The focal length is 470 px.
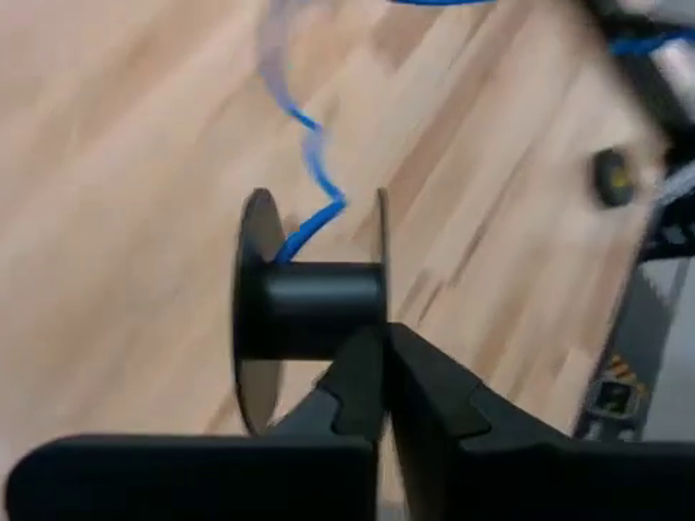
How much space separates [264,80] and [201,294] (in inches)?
7.11

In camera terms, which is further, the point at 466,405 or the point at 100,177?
the point at 100,177

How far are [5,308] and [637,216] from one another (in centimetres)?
71.8

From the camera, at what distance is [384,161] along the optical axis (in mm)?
433

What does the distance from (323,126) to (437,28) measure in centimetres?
19.1

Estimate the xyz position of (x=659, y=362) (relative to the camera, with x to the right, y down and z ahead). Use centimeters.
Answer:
(140.4, 46.0, 211.9)

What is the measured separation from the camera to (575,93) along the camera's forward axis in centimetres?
60.4

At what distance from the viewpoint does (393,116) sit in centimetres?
44.5

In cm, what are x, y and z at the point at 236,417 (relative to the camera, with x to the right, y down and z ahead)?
(-8.1, 11.5, 34.0)

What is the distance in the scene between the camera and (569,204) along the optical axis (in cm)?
57.1

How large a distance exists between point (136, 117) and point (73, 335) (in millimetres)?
154

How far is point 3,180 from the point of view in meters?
0.28

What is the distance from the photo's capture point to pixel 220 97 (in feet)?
1.18

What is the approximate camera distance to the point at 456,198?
475 mm

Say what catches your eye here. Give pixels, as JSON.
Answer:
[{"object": "black spool", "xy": [304, 295]}]

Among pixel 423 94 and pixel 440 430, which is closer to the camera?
pixel 440 430

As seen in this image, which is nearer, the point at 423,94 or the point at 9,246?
the point at 9,246

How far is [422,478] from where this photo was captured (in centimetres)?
7.6
